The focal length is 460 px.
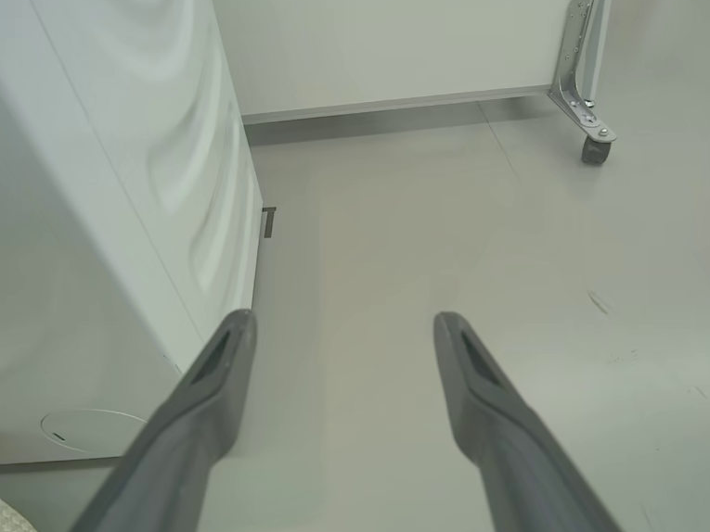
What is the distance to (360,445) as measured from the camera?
0.492 m

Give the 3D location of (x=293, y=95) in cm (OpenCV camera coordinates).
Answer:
(-12.0, -33.1, 88.3)

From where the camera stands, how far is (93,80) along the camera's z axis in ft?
0.847

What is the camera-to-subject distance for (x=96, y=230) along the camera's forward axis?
0.251 metres

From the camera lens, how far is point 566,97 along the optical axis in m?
0.924

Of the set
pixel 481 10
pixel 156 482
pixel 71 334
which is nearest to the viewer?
pixel 156 482

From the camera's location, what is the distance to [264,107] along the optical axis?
891mm

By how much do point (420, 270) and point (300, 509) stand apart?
1.230ft

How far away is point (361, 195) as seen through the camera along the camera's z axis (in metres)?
0.834

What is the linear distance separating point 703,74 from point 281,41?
39.76 inches

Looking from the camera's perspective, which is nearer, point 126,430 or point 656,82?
point 126,430

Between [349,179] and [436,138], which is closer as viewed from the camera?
[349,179]

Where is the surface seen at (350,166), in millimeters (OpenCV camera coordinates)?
(-11, -196, 906)

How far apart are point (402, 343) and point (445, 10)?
61.3 centimetres

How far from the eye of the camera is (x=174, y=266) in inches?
14.02

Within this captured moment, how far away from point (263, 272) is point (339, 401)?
256 millimetres

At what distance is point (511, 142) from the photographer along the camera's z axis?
94.1cm

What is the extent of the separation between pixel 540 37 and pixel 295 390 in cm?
80.0

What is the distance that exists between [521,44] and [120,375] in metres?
0.900

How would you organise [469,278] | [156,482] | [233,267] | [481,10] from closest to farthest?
[156,482], [233,267], [469,278], [481,10]

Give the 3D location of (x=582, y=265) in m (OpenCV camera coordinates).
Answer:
(0.332, 0.000, 0.684)

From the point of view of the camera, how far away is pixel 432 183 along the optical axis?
2.786 feet

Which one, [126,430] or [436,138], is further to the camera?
[436,138]
